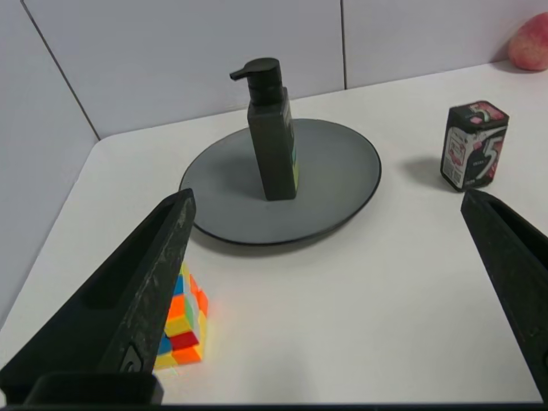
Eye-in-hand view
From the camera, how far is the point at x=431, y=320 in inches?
10.9
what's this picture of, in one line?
A gripper's view of a white table holding a pump bottle on a grey plate, a puzzle cube, a small printed box and a reddish fruit.
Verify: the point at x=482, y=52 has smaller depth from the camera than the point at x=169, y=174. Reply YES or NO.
NO
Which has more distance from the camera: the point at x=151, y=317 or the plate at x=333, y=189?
plate at x=333, y=189
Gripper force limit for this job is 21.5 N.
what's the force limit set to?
21.5 N
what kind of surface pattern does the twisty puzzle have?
Grid of solid-coloured squares
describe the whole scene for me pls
A white tabletop sits against pale wall panels, with a dark pump bottle standing on a round grey plate. A colourful puzzle cube is partly hidden behind the left gripper finger, and a small dark box with pink and white print is on the right. A reddish round fruit is cut off at the top right edge.
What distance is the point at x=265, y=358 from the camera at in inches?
11.1
